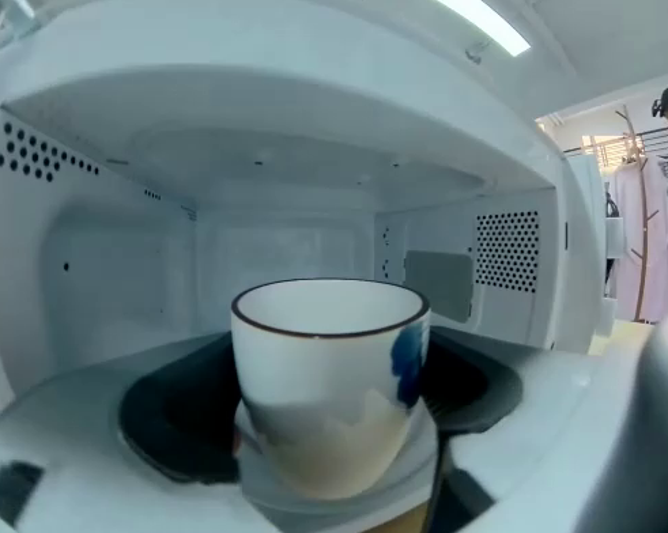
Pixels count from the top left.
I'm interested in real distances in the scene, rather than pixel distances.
the spot at (x=470, y=162) to the spot at (x=463, y=203) straight line ... 12.6 cm
range the spot at (x=501, y=306) to the spot at (x=392, y=214) ... 20.6 cm
camera proximity the spot at (x=470, y=162) vs the spot at (x=392, y=214) ... The spot at (x=470, y=162)
straight-line distance the spot at (x=444, y=86) to the spot at (x=382, y=271) ... 31.4 cm
closer to camera (the spot at (x=463, y=203) vs the spot at (x=444, y=86)) ... The spot at (x=444, y=86)
distance camera to the spot at (x=501, y=306) ... 16.8 cm
farther one between the spot at (x=480, y=108) and the spot at (x=382, y=271) ... The spot at (x=382, y=271)
